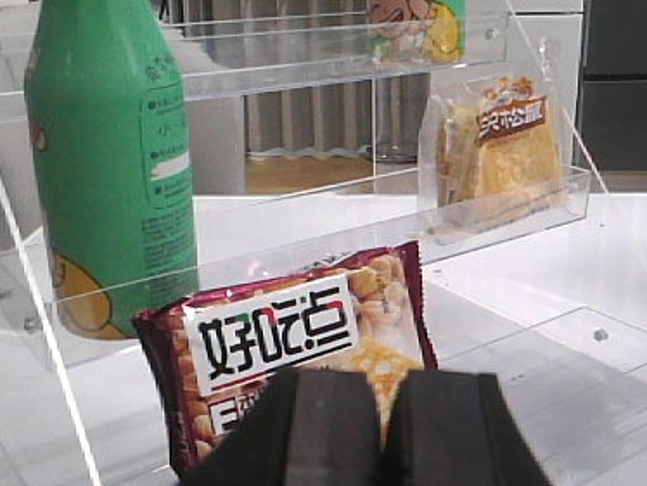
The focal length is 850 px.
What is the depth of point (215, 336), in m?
0.351
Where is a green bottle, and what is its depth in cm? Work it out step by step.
Pixel: (102, 82)
Endpoints: (27, 105), (182, 88)
Size in the image = √((182 − 27)² + (105 − 88)²) = 156 px
Real size ≈ 6.3 cm
Distance from the camera = focal length × real size / size in the image = 850 × 6.3 / 156 = 34.3 cm
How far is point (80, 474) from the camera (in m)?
0.457
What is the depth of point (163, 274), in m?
0.375
